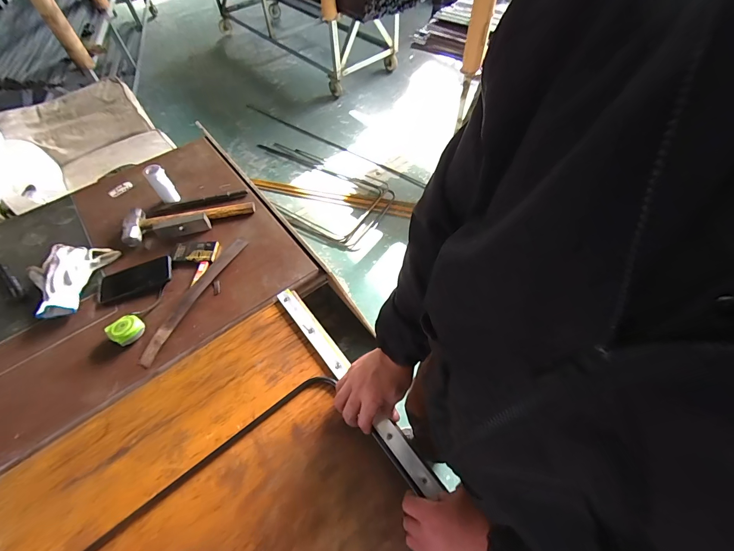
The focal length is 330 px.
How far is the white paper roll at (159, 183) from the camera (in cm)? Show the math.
Endpoints: (149, 164), (174, 203)
Physical size ≈ 11.8 cm
Size in pixels = √((174 - 149)² + (203 - 164)²) = 46 px
Distance = focal length × physical size / size in pixels = 330 × 11.8 / 46 = 84.7 cm
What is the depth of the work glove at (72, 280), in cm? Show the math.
Endpoints: (94, 247), (37, 319)
Physical size ≈ 20.4 cm
Size in pixels = √((94 - 37)² + (319 - 247)²) = 92 px
Distance = focal length × physical size / size in pixels = 330 × 20.4 / 92 = 73.2 cm
